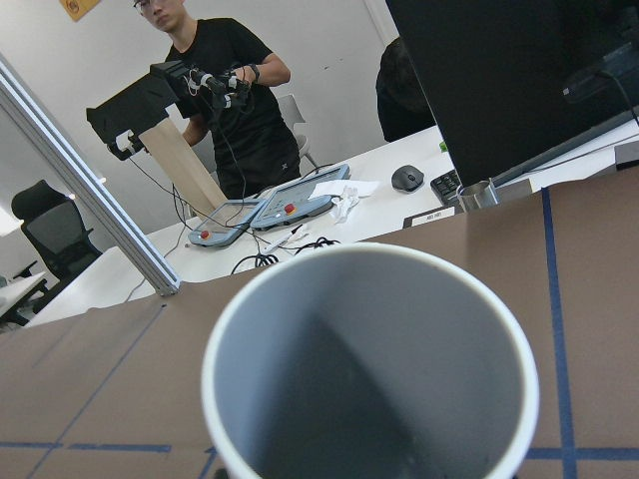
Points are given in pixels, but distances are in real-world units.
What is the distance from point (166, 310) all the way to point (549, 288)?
779mm

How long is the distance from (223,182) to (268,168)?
0.215 m

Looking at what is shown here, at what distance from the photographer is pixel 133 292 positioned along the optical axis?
5.091 feet

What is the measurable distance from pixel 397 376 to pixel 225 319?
0.228 ft

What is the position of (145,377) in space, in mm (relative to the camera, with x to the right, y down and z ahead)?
(-313, 250, 824)

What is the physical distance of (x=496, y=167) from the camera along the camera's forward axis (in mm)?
708

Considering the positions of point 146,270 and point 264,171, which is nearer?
point 146,270

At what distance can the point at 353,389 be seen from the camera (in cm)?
16.6

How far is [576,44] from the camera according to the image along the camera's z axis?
2.024ft

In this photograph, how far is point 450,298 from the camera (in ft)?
0.421

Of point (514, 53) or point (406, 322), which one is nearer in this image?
point (406, 322)

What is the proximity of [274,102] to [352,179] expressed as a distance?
0.833m

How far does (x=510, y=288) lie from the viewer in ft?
1.791

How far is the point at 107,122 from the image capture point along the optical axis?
158.1 centimetres

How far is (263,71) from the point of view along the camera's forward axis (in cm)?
189.7

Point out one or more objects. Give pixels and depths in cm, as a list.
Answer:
- standing person (248, 133): 191.8 cm

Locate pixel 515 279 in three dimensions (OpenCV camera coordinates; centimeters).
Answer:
(23.4, 5.0, 55.4)

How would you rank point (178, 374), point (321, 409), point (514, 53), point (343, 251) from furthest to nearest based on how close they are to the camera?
1. point (178, 374)
2. point (514, 53)
3. point (321, 409)
4. point (343, 251)
